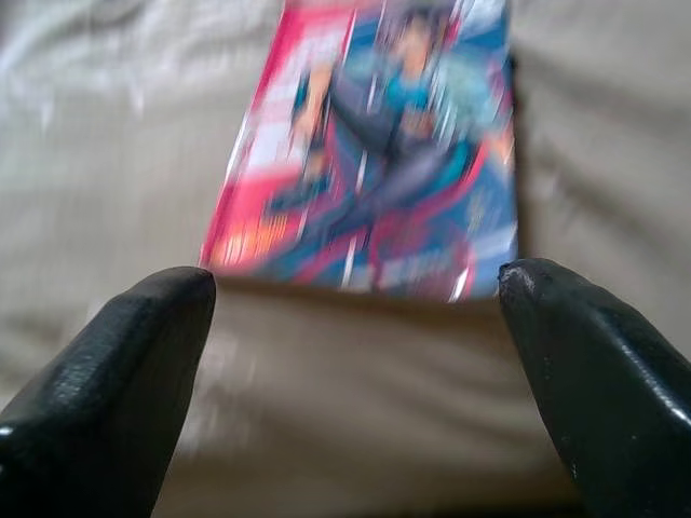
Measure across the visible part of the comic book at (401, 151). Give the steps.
Real span ~ 12.5 cm
Edges: (232, 151), (512, 151)
Span in the image = 512 - 232 = 280 px
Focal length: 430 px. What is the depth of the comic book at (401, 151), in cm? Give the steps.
Distance from the camera = focal length * real span / span in the image = 430 * 12.5 / 280 = 19.2 cm
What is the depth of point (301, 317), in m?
0.166
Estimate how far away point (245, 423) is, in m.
0.156
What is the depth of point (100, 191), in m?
0.205
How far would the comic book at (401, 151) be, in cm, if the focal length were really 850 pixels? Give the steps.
Distance from the camera = focal length * real span / span in the image = 850 * 12.5 / 280 = 37.9 cm
